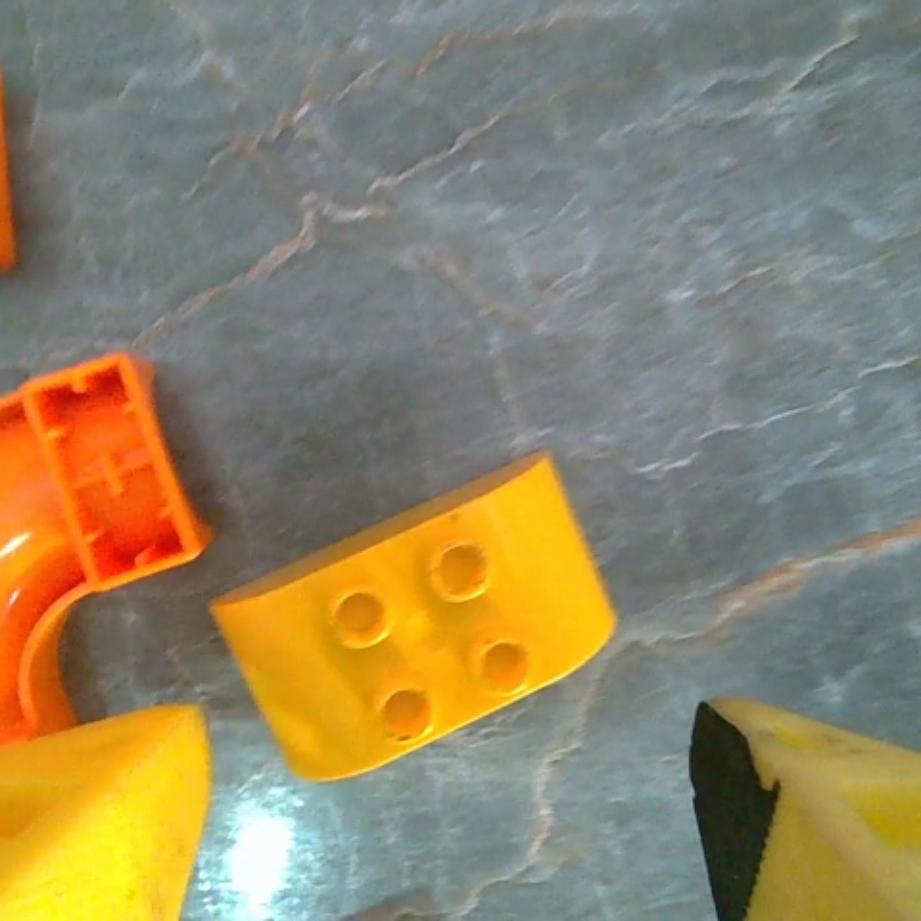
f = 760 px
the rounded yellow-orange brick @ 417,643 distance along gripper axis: 0.021 m.
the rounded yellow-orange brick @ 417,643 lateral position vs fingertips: Left 0.003 m.
